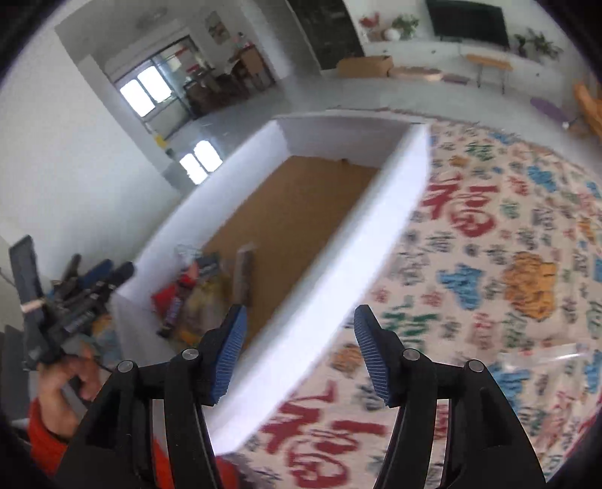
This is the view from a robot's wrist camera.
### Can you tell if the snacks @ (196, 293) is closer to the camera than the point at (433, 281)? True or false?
False

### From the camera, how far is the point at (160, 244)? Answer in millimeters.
Close to 365 millimeters.

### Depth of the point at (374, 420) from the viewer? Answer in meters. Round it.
Depth: 0.17 meters.

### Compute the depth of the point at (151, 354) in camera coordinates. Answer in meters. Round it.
Roughly 0.25 meters.

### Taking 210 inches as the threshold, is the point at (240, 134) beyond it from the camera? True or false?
False

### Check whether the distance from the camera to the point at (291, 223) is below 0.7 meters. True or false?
True

